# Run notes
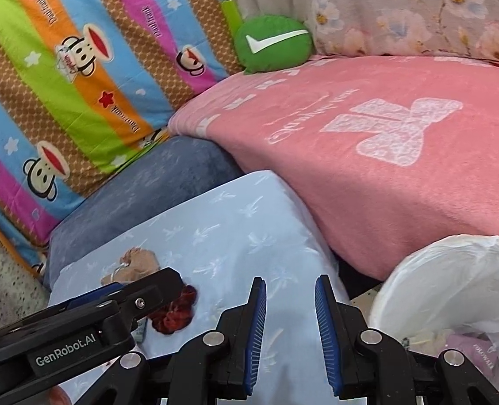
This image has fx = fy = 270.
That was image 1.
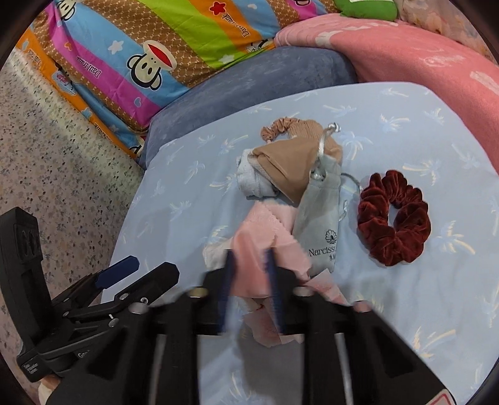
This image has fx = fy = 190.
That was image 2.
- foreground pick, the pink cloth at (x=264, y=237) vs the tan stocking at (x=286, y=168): The pink cloth
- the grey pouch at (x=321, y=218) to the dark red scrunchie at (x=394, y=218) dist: 7cm
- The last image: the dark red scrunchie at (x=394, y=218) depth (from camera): 14cm
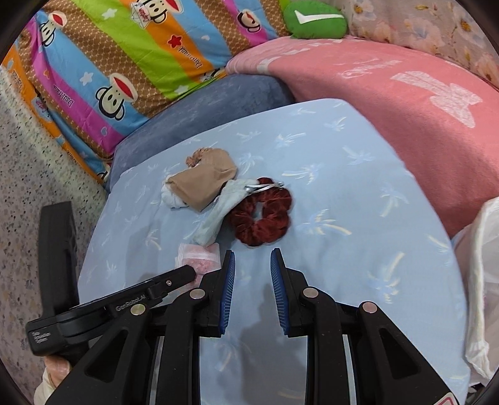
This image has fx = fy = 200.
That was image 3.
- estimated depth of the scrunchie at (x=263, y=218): 21cm
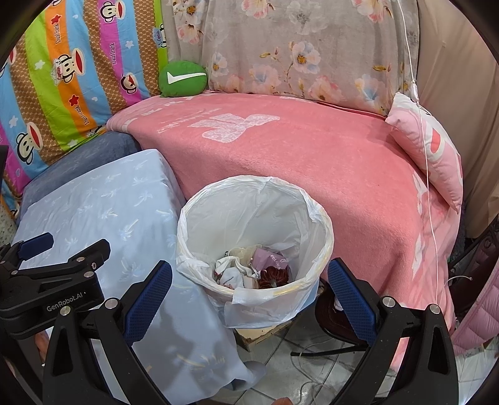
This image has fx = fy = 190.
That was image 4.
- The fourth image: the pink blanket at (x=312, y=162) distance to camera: 39cm
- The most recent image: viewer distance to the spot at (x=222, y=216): 41cm
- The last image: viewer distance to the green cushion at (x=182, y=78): 103cm
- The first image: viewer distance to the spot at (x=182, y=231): 51cm
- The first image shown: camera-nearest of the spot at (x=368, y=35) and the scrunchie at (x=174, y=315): The scrunchie at (x=174, y=315)
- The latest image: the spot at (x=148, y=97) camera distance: 103cm
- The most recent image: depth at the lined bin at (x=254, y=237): 47cm
